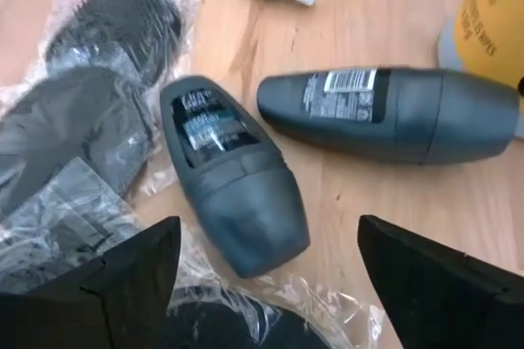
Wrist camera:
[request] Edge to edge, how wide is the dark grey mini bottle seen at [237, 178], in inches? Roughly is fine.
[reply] 2 in
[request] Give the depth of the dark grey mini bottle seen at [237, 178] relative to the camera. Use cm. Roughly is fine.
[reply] 13 cm
